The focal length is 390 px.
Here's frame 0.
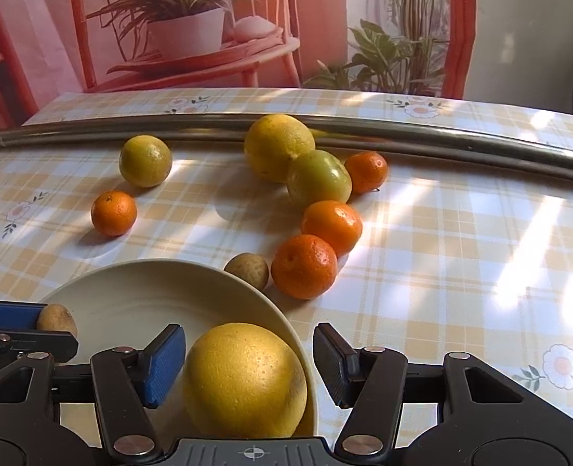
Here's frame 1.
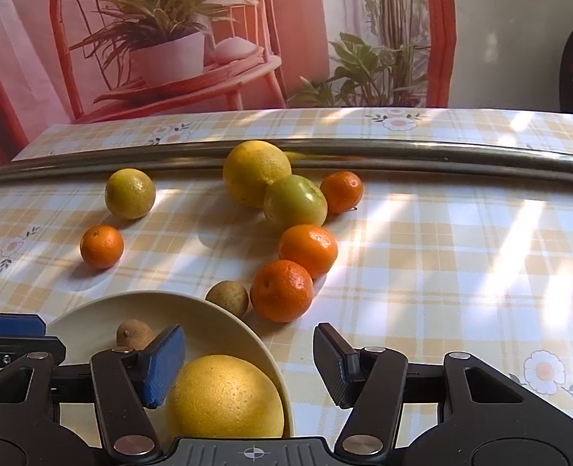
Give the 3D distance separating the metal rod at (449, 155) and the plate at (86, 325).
Roughly 320 mm.
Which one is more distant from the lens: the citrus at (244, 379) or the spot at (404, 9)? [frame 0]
The spot at (404, 9) is farther.
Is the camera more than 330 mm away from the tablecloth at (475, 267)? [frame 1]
no
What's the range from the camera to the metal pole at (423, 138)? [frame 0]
The metal pole at (423, 138) sits about 316 mm away.
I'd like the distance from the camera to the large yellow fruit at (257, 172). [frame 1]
Approximately 298 mm.
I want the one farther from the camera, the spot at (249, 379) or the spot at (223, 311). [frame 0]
The more distant is the spot at (223, 311).
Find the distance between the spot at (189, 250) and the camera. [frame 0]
It's roughly 276 mm from the lens.
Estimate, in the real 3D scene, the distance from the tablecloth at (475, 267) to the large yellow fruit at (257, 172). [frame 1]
Roughly 178 mm.
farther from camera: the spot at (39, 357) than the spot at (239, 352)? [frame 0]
no
